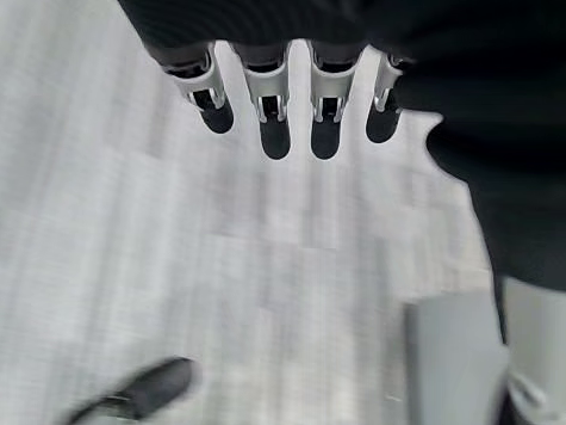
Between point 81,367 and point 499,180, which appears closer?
point 499,180

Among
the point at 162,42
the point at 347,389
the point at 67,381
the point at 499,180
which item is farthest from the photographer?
the point at 347,389

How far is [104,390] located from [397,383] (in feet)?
1.61

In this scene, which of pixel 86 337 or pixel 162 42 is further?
pixel 86 337

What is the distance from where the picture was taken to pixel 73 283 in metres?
0.51

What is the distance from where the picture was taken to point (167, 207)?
592mm

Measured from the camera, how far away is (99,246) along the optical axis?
0.54 meters

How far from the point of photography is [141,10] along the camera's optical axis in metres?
0.08

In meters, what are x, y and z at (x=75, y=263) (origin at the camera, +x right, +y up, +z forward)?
(-0.278, -0.068, 0.521)

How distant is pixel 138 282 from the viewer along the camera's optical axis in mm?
545

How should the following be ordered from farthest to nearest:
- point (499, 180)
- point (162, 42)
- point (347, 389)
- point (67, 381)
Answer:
point (347, 389) > point (67, 381) > point (162, 42) > point (499, 180)

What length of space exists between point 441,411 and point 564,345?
2.167 feet

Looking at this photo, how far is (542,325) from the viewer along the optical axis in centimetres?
8.6

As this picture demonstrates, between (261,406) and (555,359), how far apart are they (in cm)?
55.4

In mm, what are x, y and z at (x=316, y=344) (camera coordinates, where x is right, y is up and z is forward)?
(58, -226, 635)

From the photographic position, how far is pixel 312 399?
1.991 feet

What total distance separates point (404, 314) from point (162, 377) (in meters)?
0.47

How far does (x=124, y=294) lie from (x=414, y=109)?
53.8 cm

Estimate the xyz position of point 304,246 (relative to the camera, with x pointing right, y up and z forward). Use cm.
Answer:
(4.0, -6.3, 67.7)

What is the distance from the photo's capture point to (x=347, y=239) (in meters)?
0.72

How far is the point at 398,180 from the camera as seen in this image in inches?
32.51

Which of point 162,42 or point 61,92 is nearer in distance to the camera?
point 162,42

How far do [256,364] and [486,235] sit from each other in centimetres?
56.3
